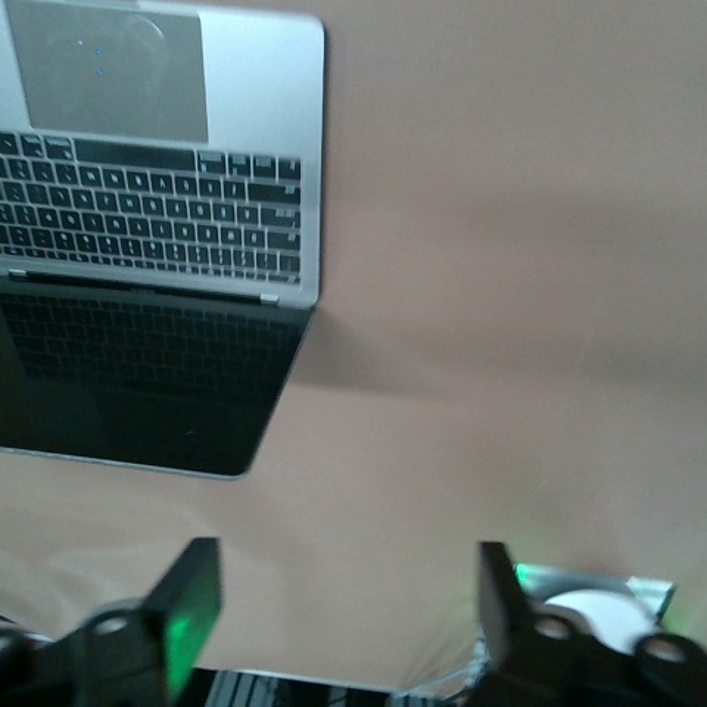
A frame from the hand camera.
How much more forward travel do the fingers need to be level with the laptop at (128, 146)?

28.7 cm.

Which direction, left or right, aligns the end effector with the laptop?

Left.

I'm the arm. In my wrist camera, how far is the laptop above or below where I'm pointing?

Up: 18.5 cm.

